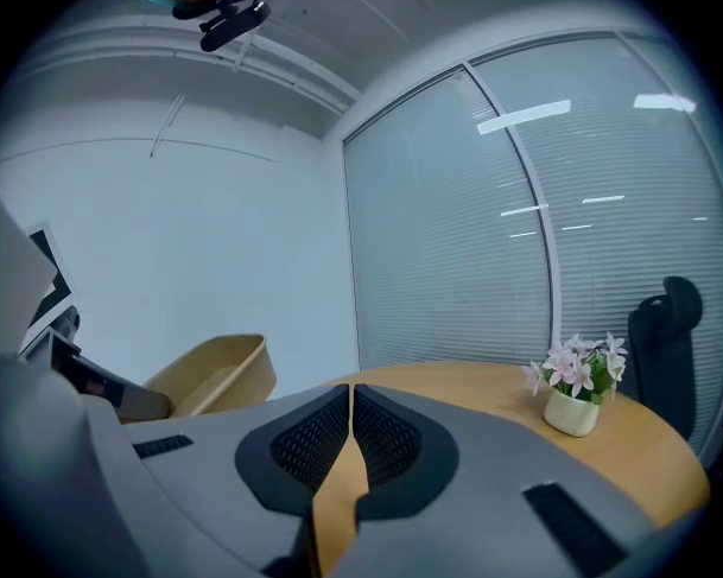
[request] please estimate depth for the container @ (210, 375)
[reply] Around 0.165 m
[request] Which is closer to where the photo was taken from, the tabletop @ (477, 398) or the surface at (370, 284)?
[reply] The tabletop @ (477, 398)
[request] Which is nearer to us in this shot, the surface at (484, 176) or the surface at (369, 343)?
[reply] The surface at (484, 176)
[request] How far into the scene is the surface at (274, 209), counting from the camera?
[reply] Around 1.043 m
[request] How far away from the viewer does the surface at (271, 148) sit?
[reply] Around 0.997 m
